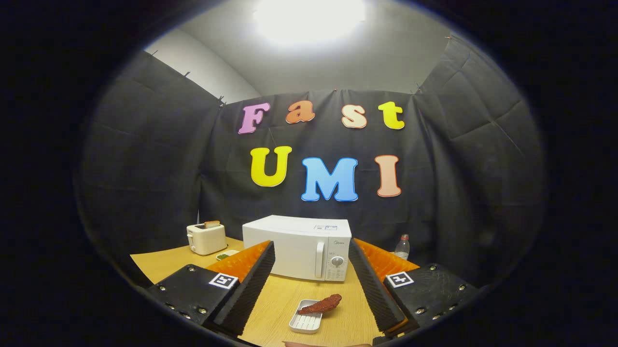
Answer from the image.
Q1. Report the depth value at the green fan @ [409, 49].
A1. This image doesn't seem to have a green fan in it.

Q2. What's the straight distance from the white toaster @ [206, 238] over to the surface at [315, 240]?
A2. ~21.8 inches

